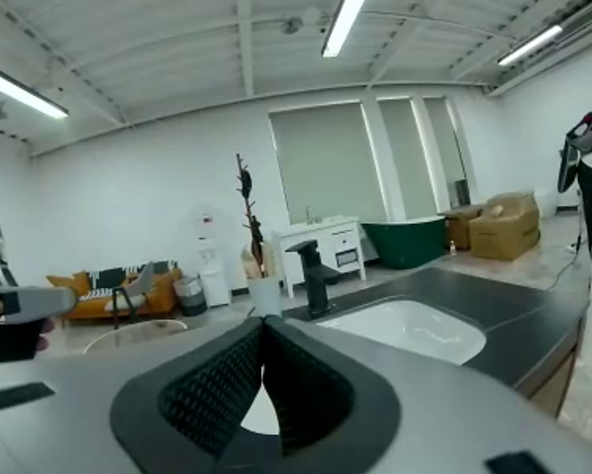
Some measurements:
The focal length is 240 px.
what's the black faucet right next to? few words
a white sink
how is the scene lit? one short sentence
It's lit by bright tube lights overhead.
The basin seen at x=402, y=331 from point x=65, y=167, distance? Reply in plain English.
distance from the basin seen at x=402, y=331 to point x=65, y=167 is roughly 14.2 feet
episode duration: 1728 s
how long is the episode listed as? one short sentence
The episode is listed as 1728 s long.
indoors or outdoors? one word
Indoors
Now determine: point x=65, y=167 or the basin seen at x=402, y=331, which is farther from the camera? Reply in plain English.
In terms of distance to the camera, between point x=65, y=167 and the basin seen at x=402, y=331 the larger belongs to point x=65, y=167.
